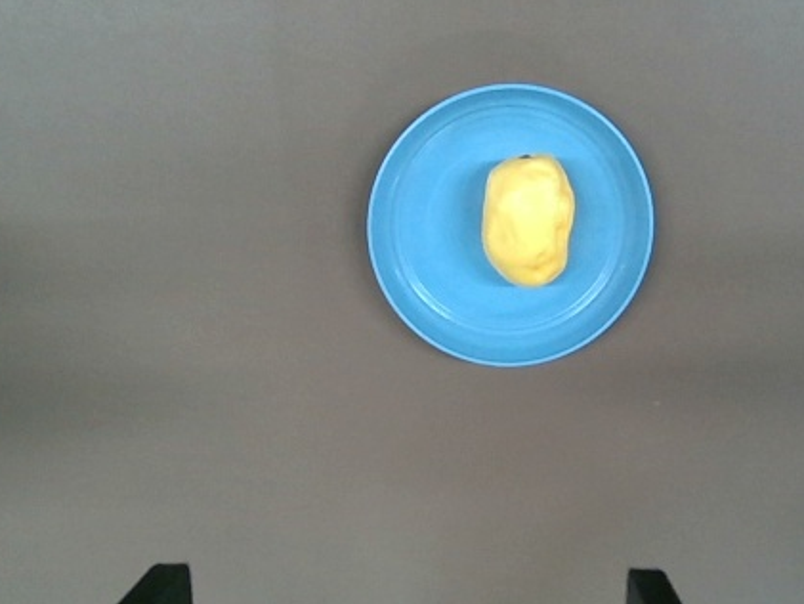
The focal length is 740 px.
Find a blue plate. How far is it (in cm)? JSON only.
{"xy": [436, 276], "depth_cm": 53.3}
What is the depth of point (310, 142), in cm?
51.5
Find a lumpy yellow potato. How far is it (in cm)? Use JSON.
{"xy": [529, 197], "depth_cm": 47.1}
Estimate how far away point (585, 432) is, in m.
0.574
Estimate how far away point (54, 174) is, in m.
0.525
